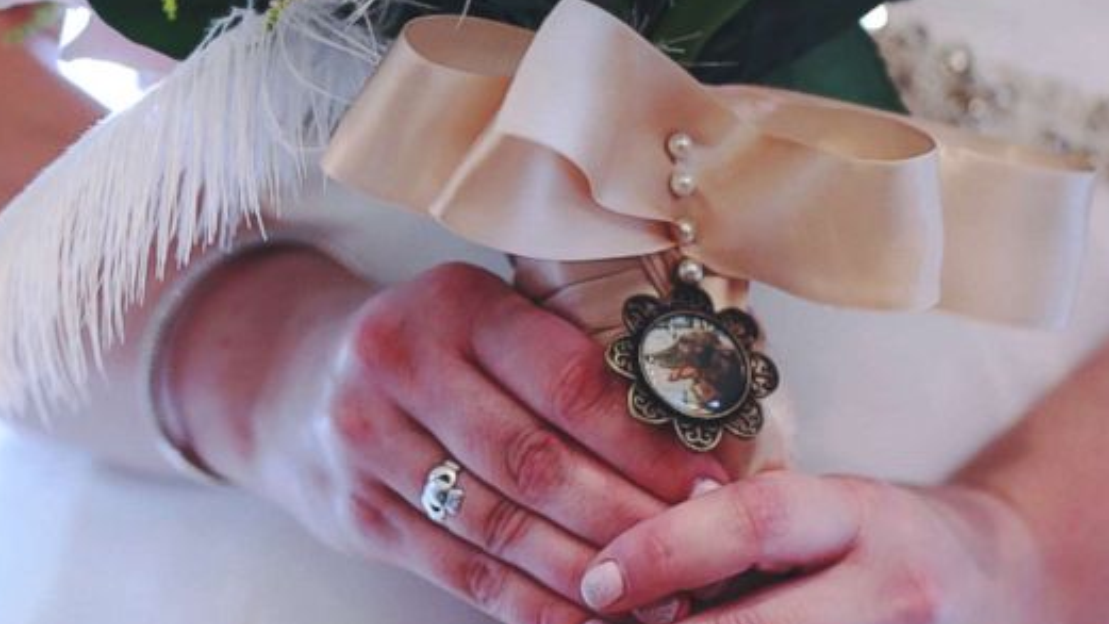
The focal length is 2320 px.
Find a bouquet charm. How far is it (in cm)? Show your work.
Pixel: (690, 346)
Opposite edges: (669, 137), (707, 448)
Size in the image = sqrt((707 - 669)^2 + (448 - 137)^2) = 313 px
True size: about 8.4 cm
Depth = focal length * true size / size in the image = 2320 * 8.4 / 313 = 62.3 cm
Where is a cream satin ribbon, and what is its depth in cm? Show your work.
Pixel: (752, 171)
Opposite edges: (356, 101), (1078, 248)
Size in the image = sqrt((1078 - 356)^2 + (248 - 101)^2) = 737 px
True size: about 19.9 cm
Depth = focal length * true size / size in the image = 2320 * 19.9 / 737 = 62.6 cm
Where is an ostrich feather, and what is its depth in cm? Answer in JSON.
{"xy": [141, 207], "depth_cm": 60.5}
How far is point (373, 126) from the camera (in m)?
0.61
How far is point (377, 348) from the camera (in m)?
0.65
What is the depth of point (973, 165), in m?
0.66
